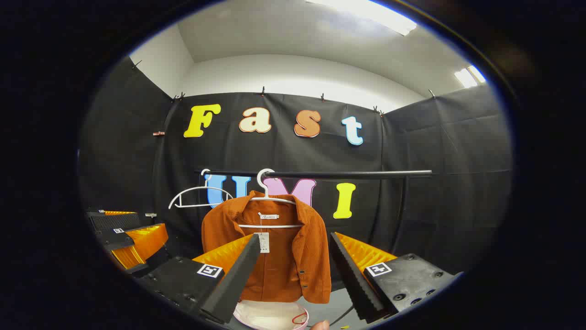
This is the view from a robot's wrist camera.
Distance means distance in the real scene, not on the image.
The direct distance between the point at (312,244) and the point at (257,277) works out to 25.3 centimetres.
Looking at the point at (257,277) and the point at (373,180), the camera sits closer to the point at (257,277).
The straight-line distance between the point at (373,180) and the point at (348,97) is 107.4 centimetres.
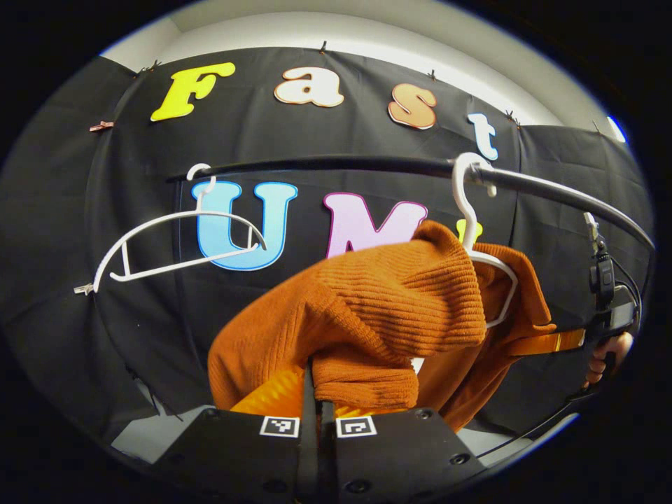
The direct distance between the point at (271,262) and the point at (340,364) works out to 58.3 centimetres.
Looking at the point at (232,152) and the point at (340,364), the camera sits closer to the point at (340,364).
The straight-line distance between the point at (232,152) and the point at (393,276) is 67.8 centimetres.
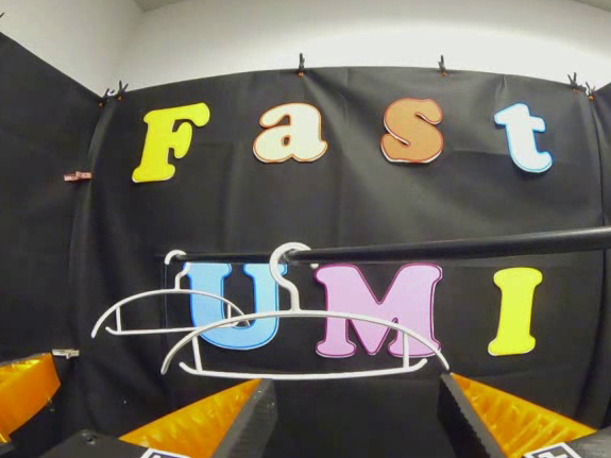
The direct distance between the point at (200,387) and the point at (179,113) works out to 106.3 centimetres.
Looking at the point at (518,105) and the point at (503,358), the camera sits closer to the point at (503,358).
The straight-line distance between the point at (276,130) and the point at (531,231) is 89.2 centimetres.
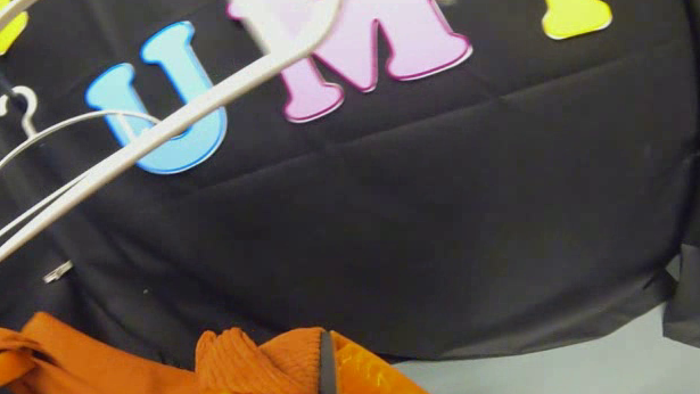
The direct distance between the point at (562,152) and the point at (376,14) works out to 46.8 centimetres.
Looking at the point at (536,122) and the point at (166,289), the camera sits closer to the point at (536,122).
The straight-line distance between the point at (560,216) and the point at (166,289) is 106.0 centimetres.
